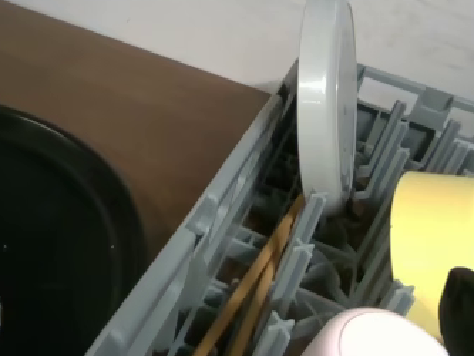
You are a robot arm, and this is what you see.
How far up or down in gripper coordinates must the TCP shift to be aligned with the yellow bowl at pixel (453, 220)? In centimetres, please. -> Down by 8.6 cm
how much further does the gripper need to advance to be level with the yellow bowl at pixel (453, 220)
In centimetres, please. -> Around 13.9 cm
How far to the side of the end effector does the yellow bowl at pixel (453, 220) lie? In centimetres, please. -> Right by 13.1 cm
